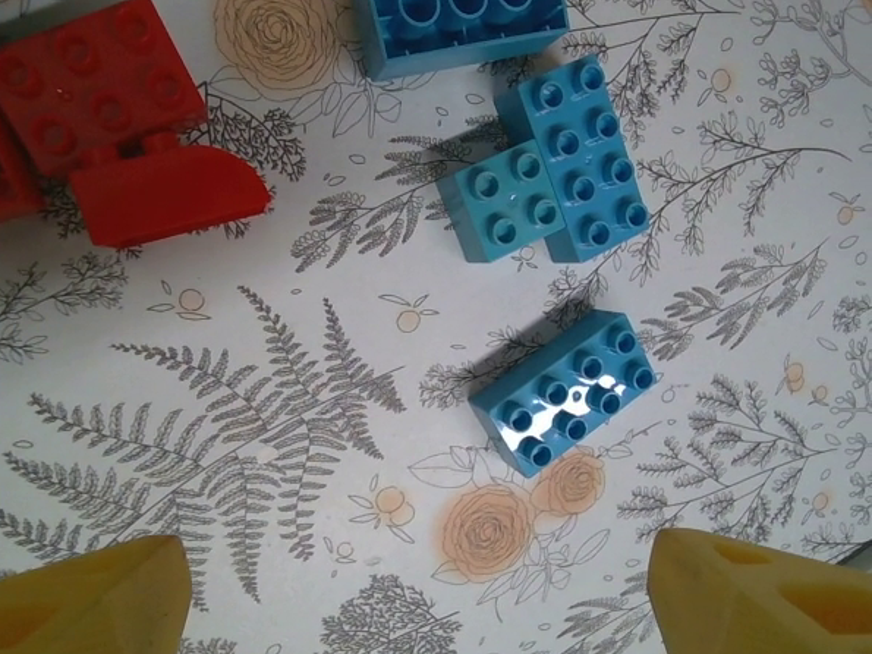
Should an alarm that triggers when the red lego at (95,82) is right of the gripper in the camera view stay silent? Yes.
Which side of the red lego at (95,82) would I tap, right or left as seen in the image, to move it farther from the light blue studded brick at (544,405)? Right.
